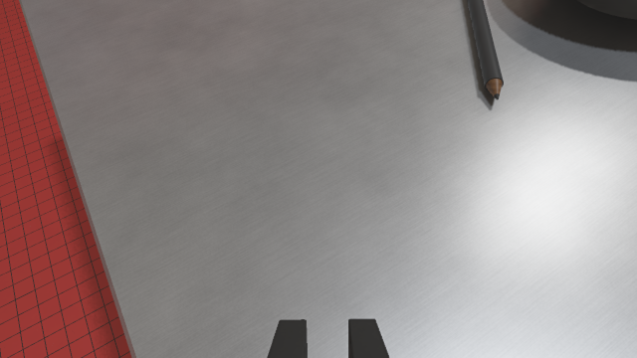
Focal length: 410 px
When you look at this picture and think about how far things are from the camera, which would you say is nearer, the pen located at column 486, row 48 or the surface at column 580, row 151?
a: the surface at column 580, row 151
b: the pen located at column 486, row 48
a
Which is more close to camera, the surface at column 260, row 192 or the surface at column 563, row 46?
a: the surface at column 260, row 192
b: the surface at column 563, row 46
a
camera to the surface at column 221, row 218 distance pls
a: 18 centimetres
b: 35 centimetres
a
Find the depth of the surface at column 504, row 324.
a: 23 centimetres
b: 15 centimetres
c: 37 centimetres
b
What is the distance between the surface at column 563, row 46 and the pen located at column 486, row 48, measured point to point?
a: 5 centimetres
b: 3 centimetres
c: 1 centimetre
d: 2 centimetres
a
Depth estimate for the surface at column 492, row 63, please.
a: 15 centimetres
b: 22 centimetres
b
